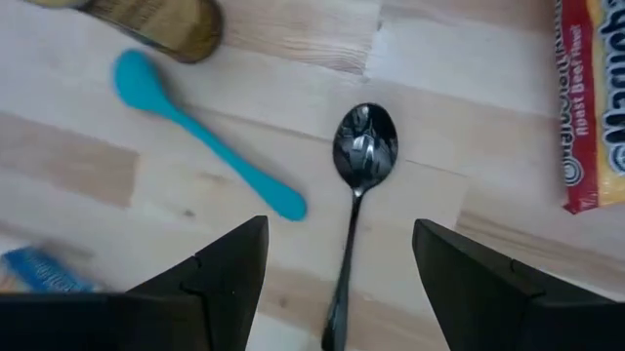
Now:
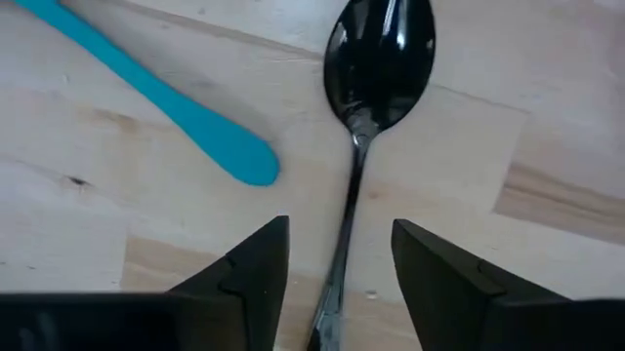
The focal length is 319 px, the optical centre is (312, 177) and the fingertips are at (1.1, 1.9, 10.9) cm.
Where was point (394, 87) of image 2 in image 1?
[374, 163]
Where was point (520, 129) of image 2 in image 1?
[465, 187]
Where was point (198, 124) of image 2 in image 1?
[259, 182]
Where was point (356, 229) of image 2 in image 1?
[356, 250]
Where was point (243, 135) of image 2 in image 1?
[285, 189]
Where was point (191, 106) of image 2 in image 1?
[256, 171]
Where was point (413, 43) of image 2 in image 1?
[382, 139]
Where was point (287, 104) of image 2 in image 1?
[312, 171]
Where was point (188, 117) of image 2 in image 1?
[254, 177]
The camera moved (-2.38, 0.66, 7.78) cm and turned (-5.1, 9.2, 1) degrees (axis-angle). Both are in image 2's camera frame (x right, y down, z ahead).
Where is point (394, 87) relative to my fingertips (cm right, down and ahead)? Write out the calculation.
Same point in image 1: (374, 163)
Lens distortion: small
Corrected for the turn = (374, 163) rotated by (5.1, -9.2, -1) degrees = (322, 134)
Shift in x = 322 − 394 = -72 px
Pixels from centre = 322 − 312 = 10 px
Depth = (focal length × move right − pixels from centre × move ahead) / shift = (319 × (-2.38) − 10 × 7.78) / (-72) = (-759.22 − 77.8) / (-72) = -837.02 / (-72) = 11.6 cm
Right of the camera = (x − centre x) × depth / focal length = (394 − 312) × 11.6 / 319 = 3.0 cm
Down from the camera = (y − centre y) × depth / focal length = (87 − 177) × 11.6 / 319 = -3.3 cm
Offset = (right, down, depth) − fingertips = (3.0, -3.3, 11.6) − (1.1, 1.9, 10.9) = (1.9, -5.2, 0.7) cm
If I closed now, would that point be between the fingertips? no
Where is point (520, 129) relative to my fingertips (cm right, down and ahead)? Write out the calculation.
Same point in image 1: (465, 187)
Lens distortion: small
Corrected for the turn = (465, 187) rotated by (5.1, -9.2, -1) degrees = (406, 157)
Shift in x = 406 − 520 = -114 px
Pixels from centre = 406 − 312 = 94 px
Depth = (focal length × move right − pixels from centre × move ahead) / shift = (319 × (-2.38) − 94 × 7.78) / (-114) = (-759.22 − 731.32) / (-114) = -1490.54 / (-114) = 13.1 cm
Right of the camera = (x − centre x) × depth / focal length = (520 − 312) × 13.1 / 319 = 8.5 cm
Down from the camera = (y − centre y) × depth / focal length = (129 − 177) × 13.1 / 319 = -2.0 cm
Offset = (right, down, depth) − fingertips = (8.5, -2.0, 13.1) − (1.1, 1.9, 10.9) = (7.4, -3.9, 2.2) cm
If I closed now, would that point be between the fingertips? no
